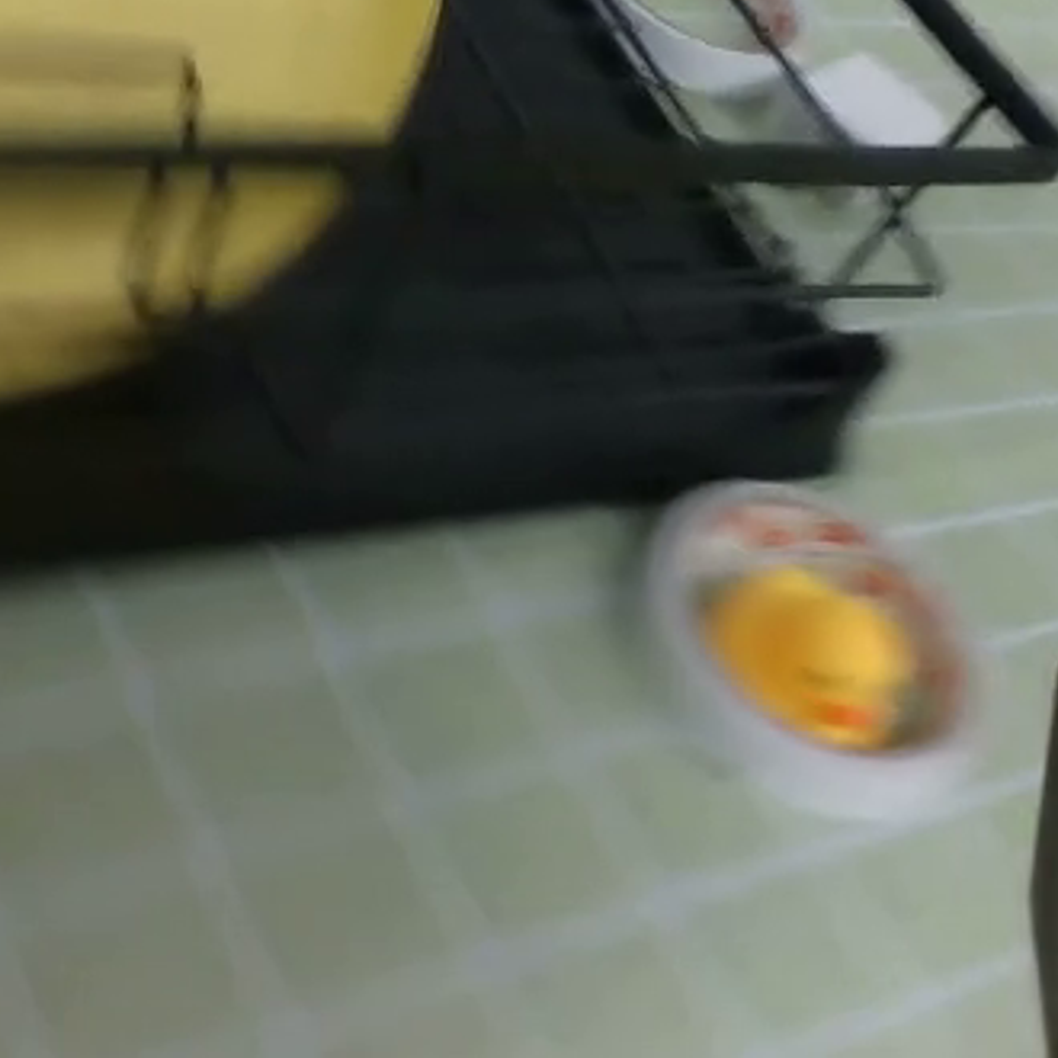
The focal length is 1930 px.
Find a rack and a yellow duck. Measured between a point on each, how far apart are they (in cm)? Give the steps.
Rack: at (546, 306), depth ~ 56.3 cm
Yellow duck: at (819, 658), depth ~ 49.4 cm
Difference across the image ~ 11.4 cm
Depth difference = 56.3 - 49.4 = 6.9 cm
Distance = sqrt(difference across the image**2 + depth difference**2) = sqrt(11.4**2 + 6.9**2) = 13.3 cm
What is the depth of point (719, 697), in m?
0.486
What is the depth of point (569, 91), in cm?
67.6
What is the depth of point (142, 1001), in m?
0.396
